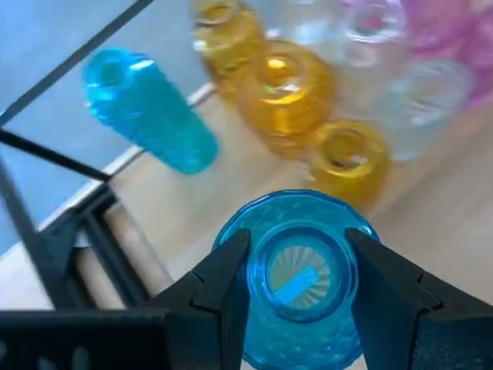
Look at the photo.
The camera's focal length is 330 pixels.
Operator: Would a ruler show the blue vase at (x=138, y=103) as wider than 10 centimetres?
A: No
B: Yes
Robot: A
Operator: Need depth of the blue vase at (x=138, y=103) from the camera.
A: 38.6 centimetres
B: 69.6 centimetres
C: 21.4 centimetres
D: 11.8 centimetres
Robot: C
